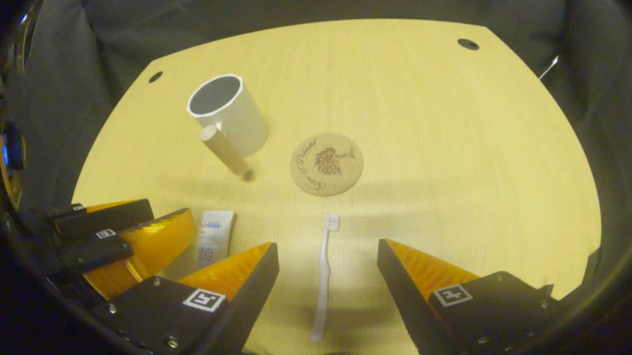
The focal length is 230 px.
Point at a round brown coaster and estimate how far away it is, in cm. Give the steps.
Position in the image: (327, 157)
Opposite edges: (290, 164), (363, 164)
Size in the image = 363 - 290 = 73 px
Actual size ≈ 7.9 cm
Distance from the camera = focal length · actual size / size in the image = 230 · 7.9 / 73 = 24.9 cm
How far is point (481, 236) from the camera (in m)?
0.174
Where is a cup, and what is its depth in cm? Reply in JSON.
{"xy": [236, 122], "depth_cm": 22.0}
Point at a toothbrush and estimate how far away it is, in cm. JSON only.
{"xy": [330, 217], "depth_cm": 21.1}
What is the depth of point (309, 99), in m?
0.318
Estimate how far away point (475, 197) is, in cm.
20.1
